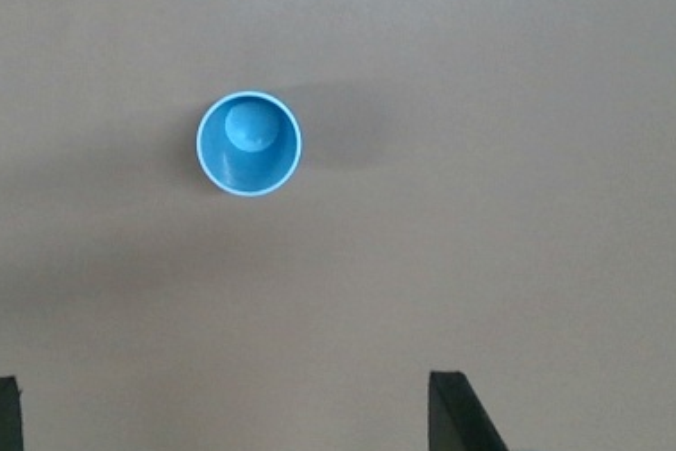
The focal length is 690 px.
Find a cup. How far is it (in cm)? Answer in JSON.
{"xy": [249, 144], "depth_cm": 60.8}
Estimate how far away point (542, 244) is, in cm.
63.1
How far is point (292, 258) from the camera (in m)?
0.638
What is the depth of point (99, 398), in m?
0.662
